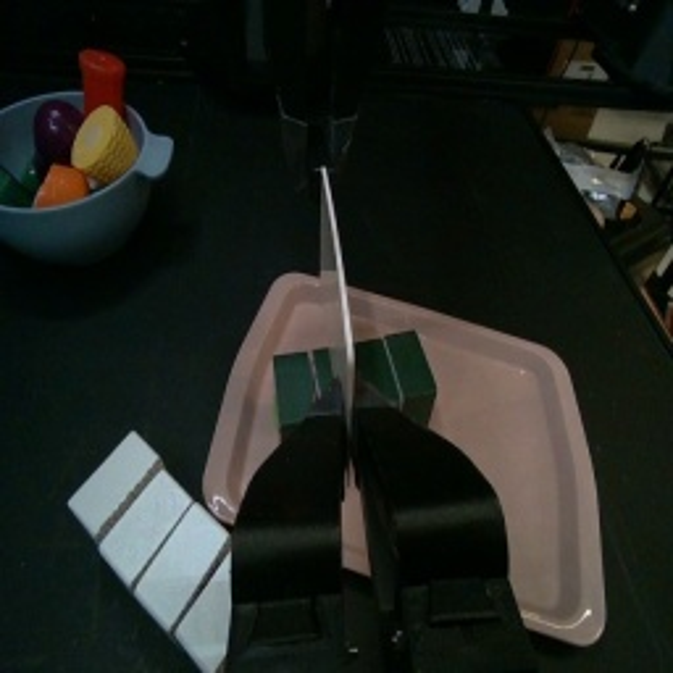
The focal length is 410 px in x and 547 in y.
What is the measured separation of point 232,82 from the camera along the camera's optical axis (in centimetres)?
46.4

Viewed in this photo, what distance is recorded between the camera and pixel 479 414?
26.9 cm

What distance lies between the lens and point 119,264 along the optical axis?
0.314m

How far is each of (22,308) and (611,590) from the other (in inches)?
15.44

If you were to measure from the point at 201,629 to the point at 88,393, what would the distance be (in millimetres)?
148

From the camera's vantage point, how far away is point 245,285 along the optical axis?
313 mm

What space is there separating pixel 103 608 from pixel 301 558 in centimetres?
17.9

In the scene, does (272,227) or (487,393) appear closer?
(487,393)

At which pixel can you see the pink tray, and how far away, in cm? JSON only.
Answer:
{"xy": [540, 503], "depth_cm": 24.2}

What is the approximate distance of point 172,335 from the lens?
0.283 m

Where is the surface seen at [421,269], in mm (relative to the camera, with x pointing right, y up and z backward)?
(70, 43, -339)

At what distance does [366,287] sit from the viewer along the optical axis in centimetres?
32.4

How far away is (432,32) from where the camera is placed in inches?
24.50

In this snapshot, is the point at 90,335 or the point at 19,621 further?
the point at 90,335

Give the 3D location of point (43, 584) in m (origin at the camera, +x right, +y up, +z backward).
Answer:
(-0.144, -0.090, -0.199)

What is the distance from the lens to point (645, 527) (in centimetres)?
24.6

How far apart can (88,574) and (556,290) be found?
1.169ft

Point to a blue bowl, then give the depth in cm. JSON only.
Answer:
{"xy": [69, 214], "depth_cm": 27.5}

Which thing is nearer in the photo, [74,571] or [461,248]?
[74,571]
